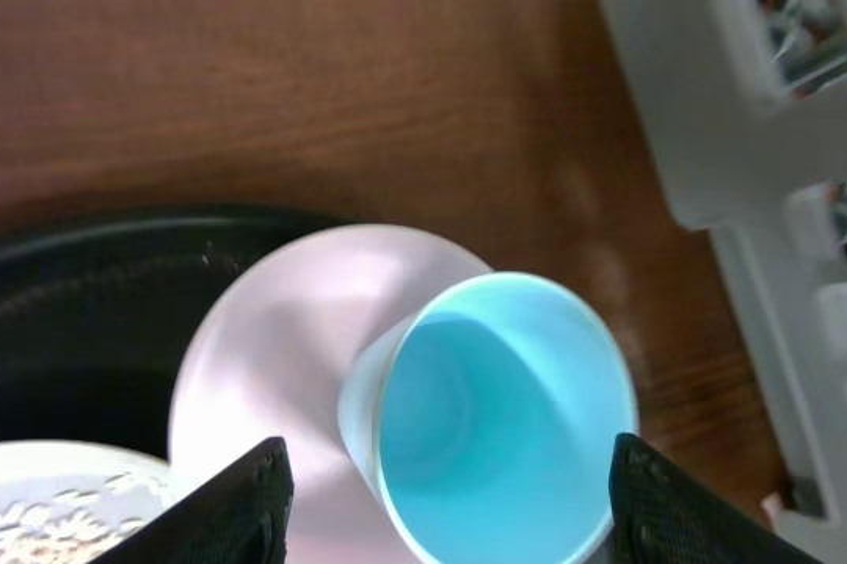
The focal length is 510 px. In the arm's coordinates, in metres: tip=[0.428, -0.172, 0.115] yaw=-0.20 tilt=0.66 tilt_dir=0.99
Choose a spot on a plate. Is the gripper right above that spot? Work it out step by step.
Plate: pixel (356, 274)
Going straight down, the gripper lands at: (371, 406)
Offset right in the image ≈ -0.012 m
Offset up in the image ≈ 0.048 m
Image right, in the arm's axes = (cos(yaw), sin(yaw)) = (cos(-0.20), sin(-0.20)) = (0.980, -0.199)
Image up, in the arm's axes = (-sin(yaw), cos(yaw)) = (0.199, 0.980)
Move = offset right * image right + offset up * image up = -0.012 * (0.980, -0.199) + 0.048 * (0.199, 0.980) = (-0.002, 0.049) m
Goal = tip + move = (0.428, -0.172) + (-0.002, 0.049) = (0.426, -0.123) m
Length of the move = sqrt((-0.002)^2 + 0.049^2) = 0.049 m
Lined up (within 0.02 m)? 0.049 >= 0.02, so no
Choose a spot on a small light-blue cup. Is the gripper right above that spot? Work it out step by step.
Small light-blue cup: pixel (487, 404)
Going straight down, the gripper lands at: (371, 406)
Offset right in the image ≈ 0.040 m
Offset up in the image ≈ 0.002 m
Image right, in the arm's axes = (cos(yaw), sin(yaw)) = (cos(-0.20), sin(-0.20)) = (0.980, -0.199)
Image up, in the arm's axes = (-sin(yaw), cos(yaw)) = (0.199, 0.980)
Move = offset right * image right + offset up * image up = 0.040 * (0.980, -0.199) + 0.002 * (0.199, 0.980) = (0.040, -0.006) m
Goal = tip + move = (0.428, -0.172) + (0.040, -0.006) = (0.468, -0.178) m
Length of the move = sqrt(0.040^2 + (-0.006)^2) = 0.040 m
Lined up (within 0.02 m)? 0.040 >= 0.02, so no
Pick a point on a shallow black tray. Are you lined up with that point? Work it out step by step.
Shallow black tray: pixel (85, 295)
Going straight down, the gripper lands at: (371, 406)
Offset right in the image ≈ -0.105 m
Offset up in the image ≈ 0.041 m
Image right, in the arm's axes = (cos(yaw), sin(yaw)) = (cos(-0.20), sin(-0.20)) = (0.980, -0.199)
Image up, in the arm's axes = (-sin(yaw), cos(yaw)) = (0.199, 0.980)
Move = offset right * image right + offset up * image up = -0.105 * (0.980, -0.199) + 0.041 * (0.199, 0.980) = (-0.095, 0.061) m
Goal = tip + move = (0.428, -0.172) + (-0.095, 0.061) = (0.333, -0.111) m
Length of the move = sqrt((-0.095)^2 + 0.061^2) = 0.113 m
Lined up (within 0.02 m)? 0.113 >= 0.02, so no
